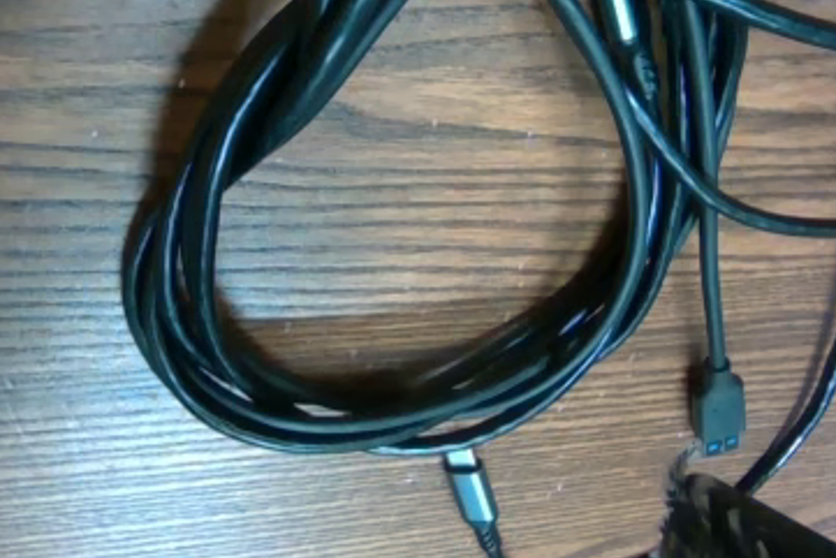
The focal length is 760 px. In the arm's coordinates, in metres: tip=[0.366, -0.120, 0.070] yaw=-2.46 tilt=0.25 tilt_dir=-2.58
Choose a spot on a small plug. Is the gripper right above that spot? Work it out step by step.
Small plug: pixel (719, 422)
Spot straight below the gripper: (224, 262)
Offset right in the image ~ 0.148 m
Offset up in the image ~ -0.079 m
Image right, in the arm's axes = (cos(yaw), sin(yaw)) = (cos(-2.46), sin(-2.46)) = (-0.777, -0.630)
Image up, in the arm's axes = (-sin(yaw), cos(yaw)) = (0.630, -0.777)
Move = offset right * image right + offset up * image up = 0.148 * (-0.777, -0.630) + (-0.079) * (0.630, -0.777) = (-0.165, -0.032) m
Goal = tip + move = (0.366, -0.120) + (-0.165, -0.032) = (0.201, -0.152) m
Length of the move = sqrt((-0.165)**2 + (-0.032)**2) = 0.168 m
Lined up (within 0.02 m)? 0.168 >= 0.02, so no
